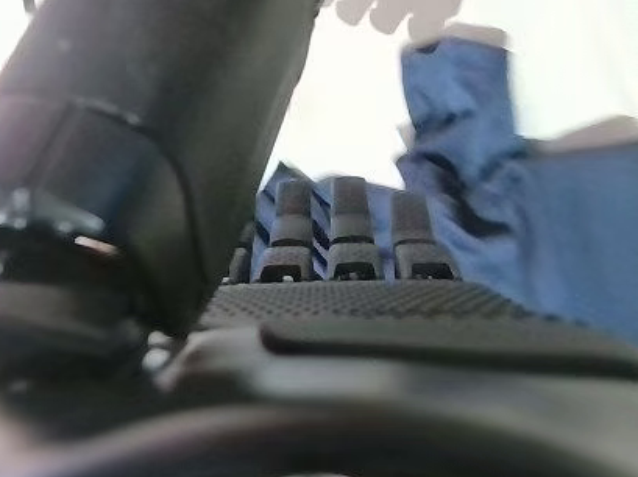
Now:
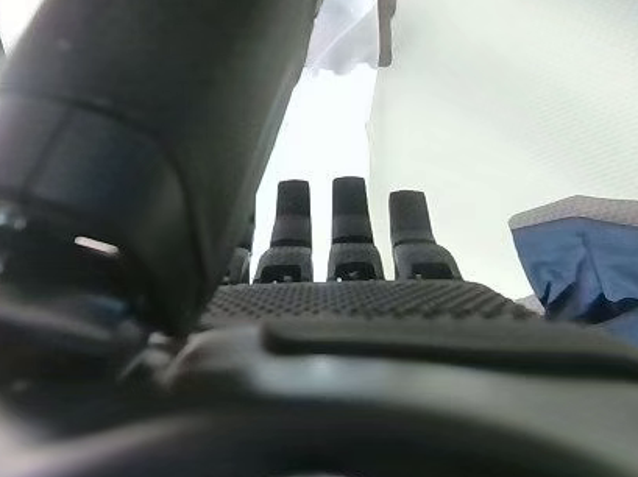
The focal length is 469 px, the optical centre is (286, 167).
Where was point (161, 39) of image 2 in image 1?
on the gripper
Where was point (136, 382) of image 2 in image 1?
on the gripper
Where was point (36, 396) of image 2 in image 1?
on the gripper
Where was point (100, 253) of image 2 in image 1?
on the gripper
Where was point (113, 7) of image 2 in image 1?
on the gripper
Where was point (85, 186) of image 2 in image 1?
on the gripper
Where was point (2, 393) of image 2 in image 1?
on the gripper
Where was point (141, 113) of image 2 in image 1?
on the gripper
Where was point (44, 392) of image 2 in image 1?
on the gripper
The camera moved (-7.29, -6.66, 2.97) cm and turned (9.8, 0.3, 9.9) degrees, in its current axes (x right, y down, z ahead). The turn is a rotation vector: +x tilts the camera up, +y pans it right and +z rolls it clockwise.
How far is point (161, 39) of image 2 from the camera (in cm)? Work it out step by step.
Same point in image 1: it moves with the camera, so can't triangulate
Estimated depth ≈ 5.5 cm
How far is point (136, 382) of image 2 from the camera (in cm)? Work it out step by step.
Same point in image 1: it moves with the camera, so can't triangulate
Estimated depth ≈ 5.8 cm
